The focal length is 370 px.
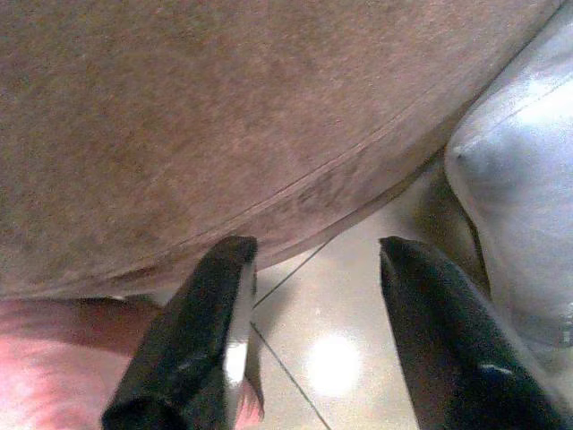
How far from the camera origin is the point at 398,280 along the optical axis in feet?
0.282

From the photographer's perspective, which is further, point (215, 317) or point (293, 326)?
point (293, 326)

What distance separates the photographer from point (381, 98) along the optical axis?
0.161 metres

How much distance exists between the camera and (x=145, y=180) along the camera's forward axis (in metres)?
0.160

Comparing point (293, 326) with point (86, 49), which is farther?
point (293, 326)

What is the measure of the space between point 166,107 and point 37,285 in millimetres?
114

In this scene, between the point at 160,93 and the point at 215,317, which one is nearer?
the point at 215,317

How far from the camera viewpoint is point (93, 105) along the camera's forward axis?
0.514 ft

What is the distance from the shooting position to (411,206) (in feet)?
1.663

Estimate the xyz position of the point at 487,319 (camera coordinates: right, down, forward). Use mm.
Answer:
(34, 18, 63)

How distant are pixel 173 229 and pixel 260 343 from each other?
394mm

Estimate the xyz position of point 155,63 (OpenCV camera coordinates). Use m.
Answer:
(-0.056, -0.064, 0.153)

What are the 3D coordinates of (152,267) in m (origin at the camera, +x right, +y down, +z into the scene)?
(-0.067, 0.025, 0.179)

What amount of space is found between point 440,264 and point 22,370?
0.257m

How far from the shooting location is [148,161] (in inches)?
6.22

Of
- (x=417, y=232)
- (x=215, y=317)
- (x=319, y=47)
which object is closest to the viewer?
(x=215, y=317)

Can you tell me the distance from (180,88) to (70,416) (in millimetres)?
192

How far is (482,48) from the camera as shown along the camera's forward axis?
0.162 m

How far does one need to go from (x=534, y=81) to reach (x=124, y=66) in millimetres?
200

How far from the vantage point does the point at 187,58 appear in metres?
0.151

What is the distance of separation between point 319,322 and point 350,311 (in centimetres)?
4.7

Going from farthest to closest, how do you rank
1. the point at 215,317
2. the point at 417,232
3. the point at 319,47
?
the point at 417,232 > the point at 319,47 > the point at 215,317

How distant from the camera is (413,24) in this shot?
15.0 centimetres
